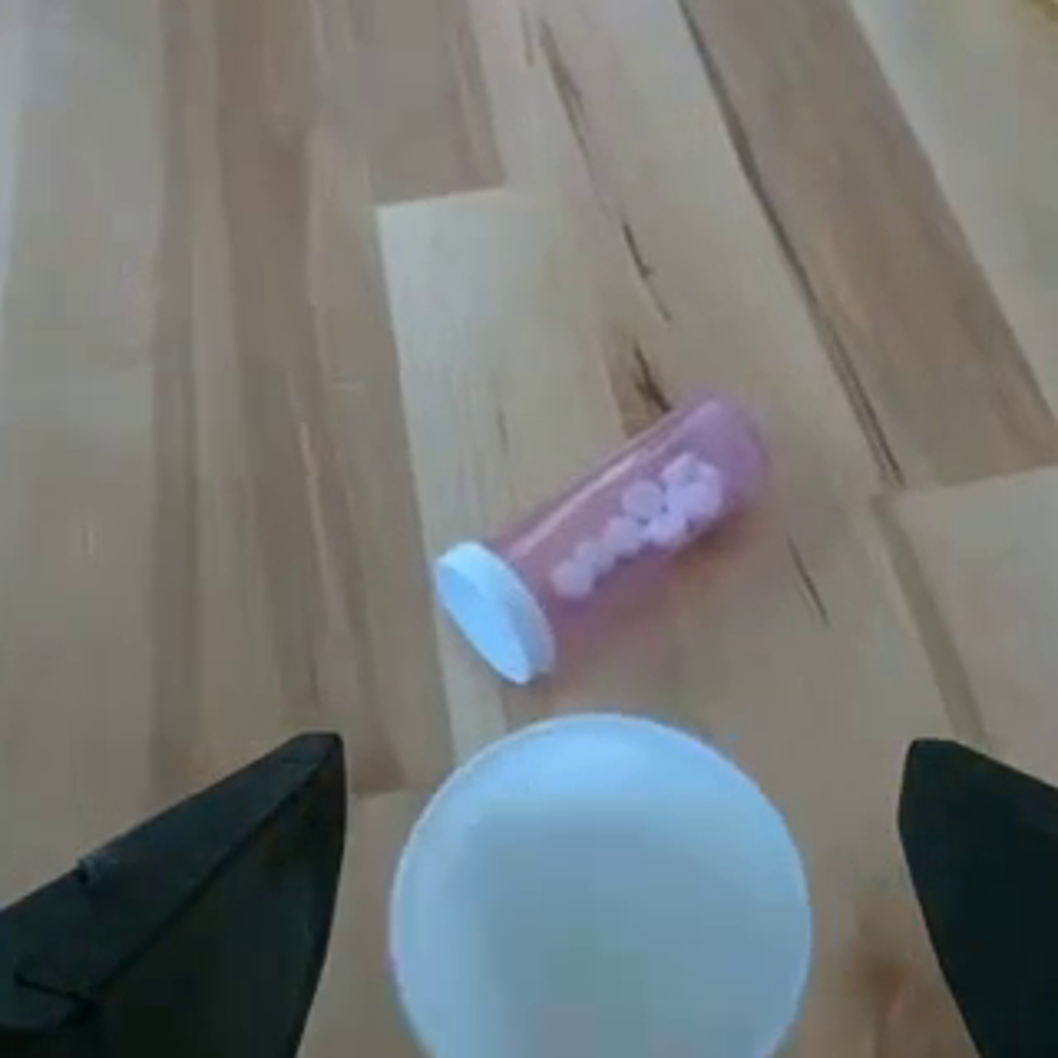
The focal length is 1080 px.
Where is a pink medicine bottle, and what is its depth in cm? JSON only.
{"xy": [537, 583], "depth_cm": 19.0}
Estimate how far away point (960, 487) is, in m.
0.216
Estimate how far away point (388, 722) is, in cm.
19.8
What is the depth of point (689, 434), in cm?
20.5
